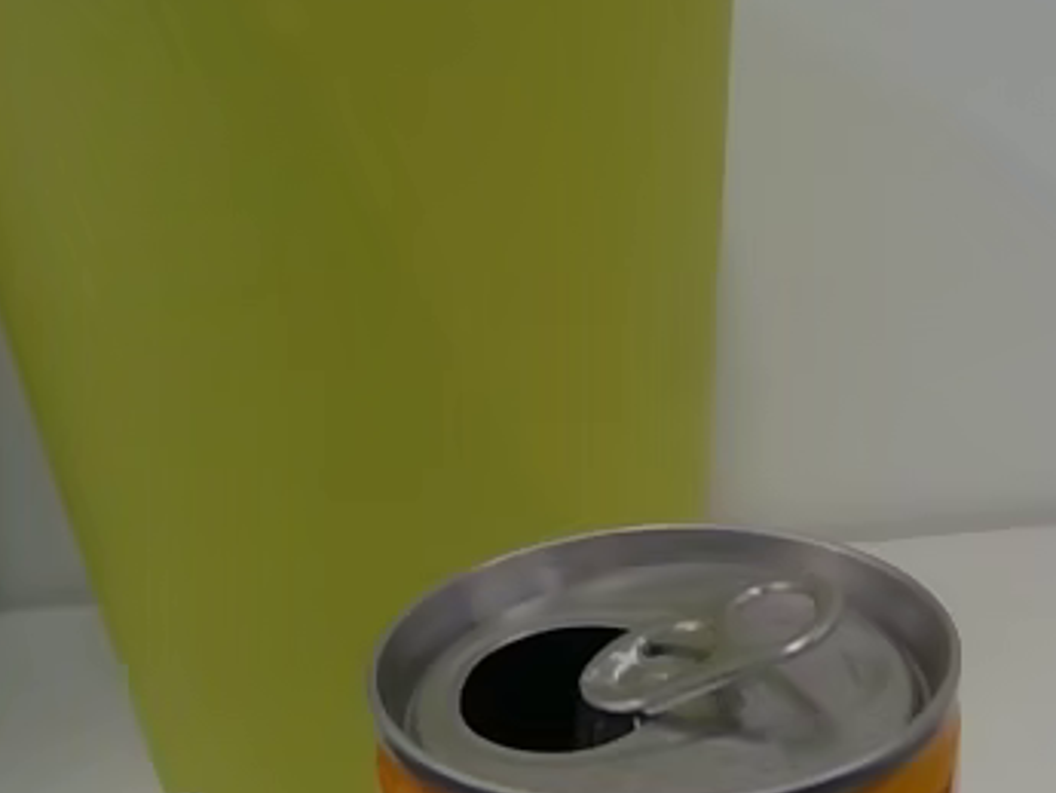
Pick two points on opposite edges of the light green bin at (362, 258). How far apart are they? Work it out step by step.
True span ≈ 16.2 cm
Opposite edges: (1, 323), (714, 323)
Span in the image = 714 - 1 = 713 px
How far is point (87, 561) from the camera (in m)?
0.29
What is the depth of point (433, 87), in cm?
21.7
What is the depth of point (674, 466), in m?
0.30
